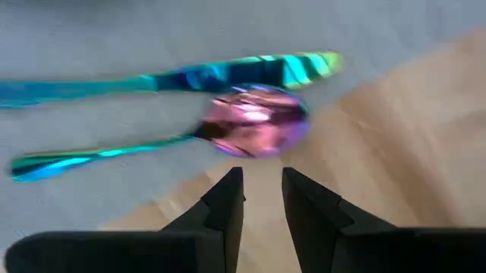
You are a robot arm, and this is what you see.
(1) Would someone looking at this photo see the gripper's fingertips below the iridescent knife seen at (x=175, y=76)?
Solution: yes
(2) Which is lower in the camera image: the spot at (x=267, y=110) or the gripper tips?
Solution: the gripper tips
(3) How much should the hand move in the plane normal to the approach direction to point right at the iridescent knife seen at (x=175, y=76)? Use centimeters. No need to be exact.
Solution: left: 5 cm and up: 4 cm
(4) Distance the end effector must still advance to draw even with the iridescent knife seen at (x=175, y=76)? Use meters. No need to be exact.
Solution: ~0.06 m
